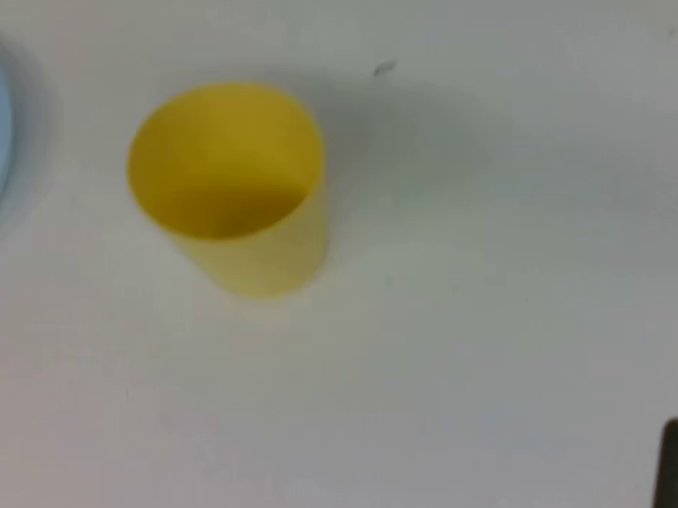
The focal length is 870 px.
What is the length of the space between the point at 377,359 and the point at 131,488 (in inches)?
4.46

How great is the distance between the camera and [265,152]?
0.38m

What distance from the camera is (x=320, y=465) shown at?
359 mm

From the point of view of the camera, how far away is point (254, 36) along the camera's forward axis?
1.508 ft

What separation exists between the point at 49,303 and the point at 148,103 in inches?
4.47

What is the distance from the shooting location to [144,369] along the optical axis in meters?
0.38

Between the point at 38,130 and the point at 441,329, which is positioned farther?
the point at 38,130

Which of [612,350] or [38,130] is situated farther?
[38,130]

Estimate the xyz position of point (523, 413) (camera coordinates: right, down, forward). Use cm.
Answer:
(7.6, 6.5, 35.8)

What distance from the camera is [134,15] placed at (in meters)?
0.47

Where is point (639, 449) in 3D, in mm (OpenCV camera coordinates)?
(119, 78, 347)

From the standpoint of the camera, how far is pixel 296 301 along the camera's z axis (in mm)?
390

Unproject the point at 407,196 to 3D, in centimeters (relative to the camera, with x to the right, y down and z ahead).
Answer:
(3.2, -2.7, 40.6)

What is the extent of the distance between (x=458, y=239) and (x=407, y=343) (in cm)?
5.5

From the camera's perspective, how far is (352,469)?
1.170 ft

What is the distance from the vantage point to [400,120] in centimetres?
42.5

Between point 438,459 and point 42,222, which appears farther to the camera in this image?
point 42,222

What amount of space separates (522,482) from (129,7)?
319mm

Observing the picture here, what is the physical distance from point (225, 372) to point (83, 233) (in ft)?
0.33

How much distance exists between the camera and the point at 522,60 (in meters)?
0.43

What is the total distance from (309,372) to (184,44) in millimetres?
196
